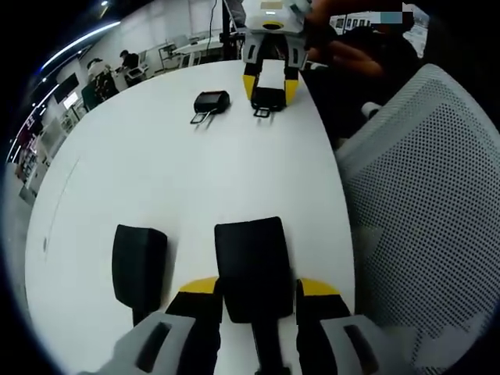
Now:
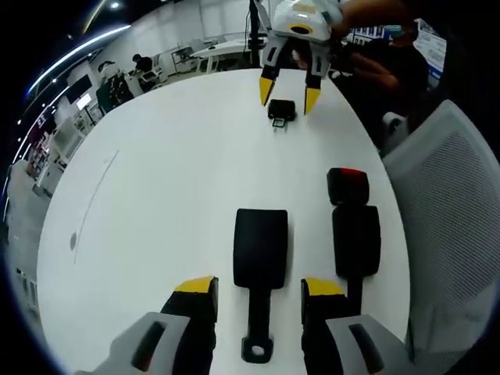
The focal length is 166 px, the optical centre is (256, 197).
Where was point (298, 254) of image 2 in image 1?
[178, 278]
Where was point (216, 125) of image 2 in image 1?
[147, 128]
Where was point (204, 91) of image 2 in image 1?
[157, 90]
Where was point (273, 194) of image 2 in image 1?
[166, 205]
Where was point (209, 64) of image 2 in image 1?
[191, 60]
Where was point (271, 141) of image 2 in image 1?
[187, 141]
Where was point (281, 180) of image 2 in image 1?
[179, 188]
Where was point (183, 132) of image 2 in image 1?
[122, 137]
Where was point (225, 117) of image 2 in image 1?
[158, 118]
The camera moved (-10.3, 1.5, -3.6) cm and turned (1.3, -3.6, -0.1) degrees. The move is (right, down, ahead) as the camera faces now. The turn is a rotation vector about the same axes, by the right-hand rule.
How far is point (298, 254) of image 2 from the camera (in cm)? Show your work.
Match in image 1: (178, 278)
Lens distortion: too large to triangulate
Depth by eye ≈ 15.9 cm
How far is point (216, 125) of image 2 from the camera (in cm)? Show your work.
Match in image 1: (147, 128)
Lens distortion: too large to triangulate
Depth by eye ≈ 27.7 cm
